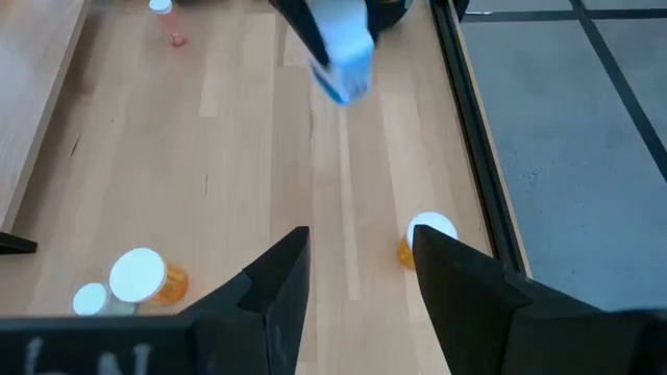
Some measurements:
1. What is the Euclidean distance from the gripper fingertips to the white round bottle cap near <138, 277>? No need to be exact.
25 centimeters
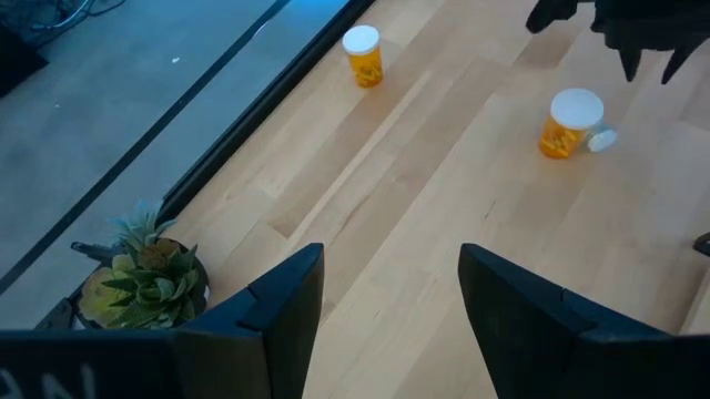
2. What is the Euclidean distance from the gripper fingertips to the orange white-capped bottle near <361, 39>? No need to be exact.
40 centimeters
